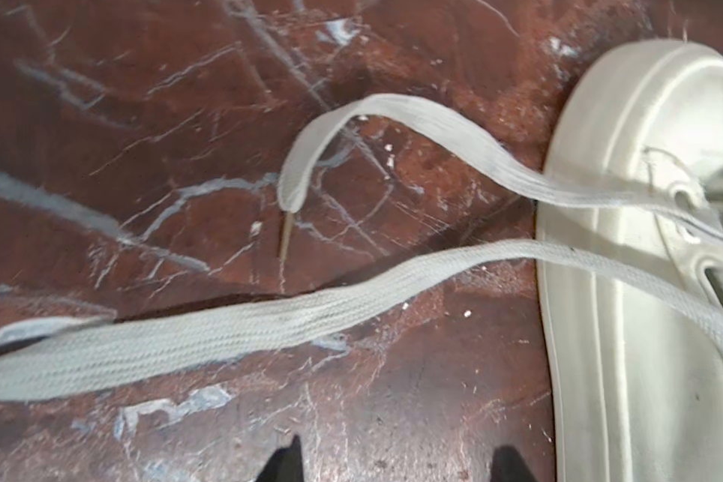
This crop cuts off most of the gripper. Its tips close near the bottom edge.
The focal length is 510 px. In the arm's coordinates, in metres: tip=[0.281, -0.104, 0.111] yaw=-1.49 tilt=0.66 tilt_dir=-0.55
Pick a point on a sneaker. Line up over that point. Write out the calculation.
Sneaker: at (682, 426)
Where the gripper would land: (277, 352)
Gap right in the picture ~ 0.142 m
Gap up in the picture ~ -0.030 m
Picture right, in the arm's axes = (cos(yaw), sin(yaw)) = (cos(-1.49), sin(-1.49)) = (0.081, -0.997)
Picture up, in the arm's axes = (-sin(yaw), cos(yaw)) = (0.997, 0.081)
Move = gap right * picture right + gap up * picture up = 0.142 * (0.081, -0.997) + (-0.030) * (0.997, 0.081) = (-0.018, -0.144) m
New position = tip + move = (0.281, -0.104) + (-0.018, -0.144) = (0.263, -0.248) m
Length of the move = sqrt((-0.018)**2 + (-0.144)**2) = 0.145 m
Lined up to begin with (within 0.02 m)? 0.145 >= 0.02, so no
